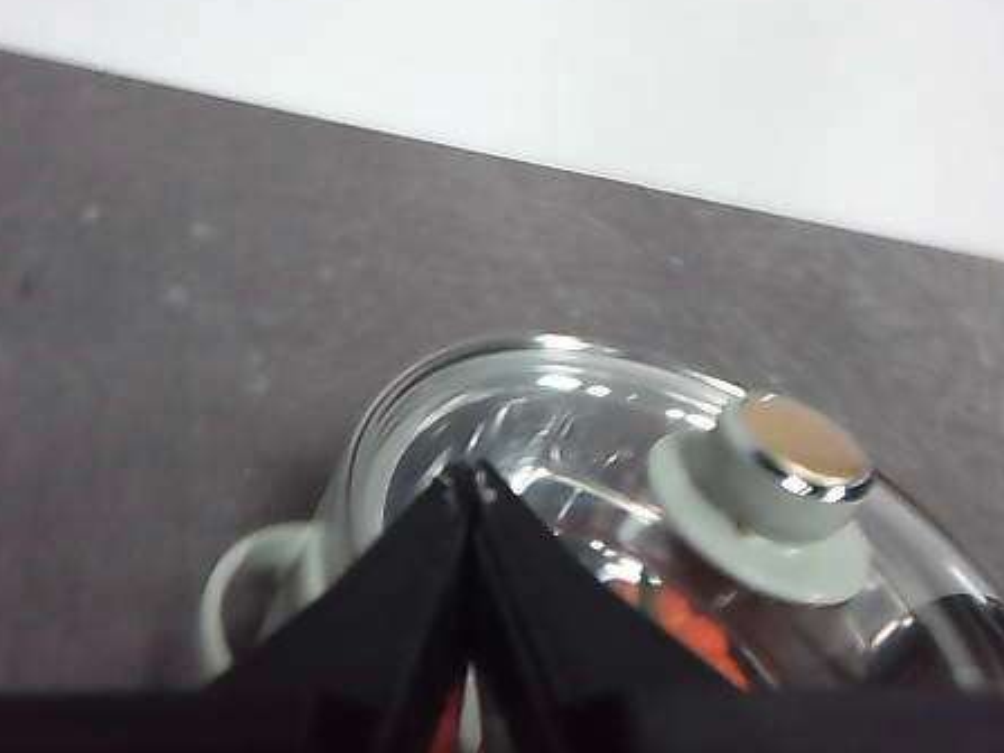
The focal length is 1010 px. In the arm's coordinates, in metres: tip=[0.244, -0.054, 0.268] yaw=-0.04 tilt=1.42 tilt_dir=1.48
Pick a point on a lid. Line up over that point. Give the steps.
Lid: pixel (722, 503)
Going straight down, the gripper lands: below the image
Offset right in the image ≈ 0.102 m
Offset up in the image ≈ 0.119 m
Image right, in the arm's axes = (cos(yaw), sin(yaw)) = (cos(-0.04), sin(-0.04)) = (0.999, -0.040)
Image up, in the arm's axes = (-sin(yaw), cos(yaw)) = (0.040, 0.999)
Move = offset right · image right + offset up · image up = 0.102 · (0.999, -0.040) + 0.119 · (0.040, 0.999) = (0.107, 0.115) m
Goal = tip + move = (0.244, -0.054) + (0.107, 0.115) = (0.351, 0.061) m
Length of the move = √(0.107² + 0.115²) = 0.157 m
Already lined up (within 0.02 m)? 0.157 ≥ 0.02, so no
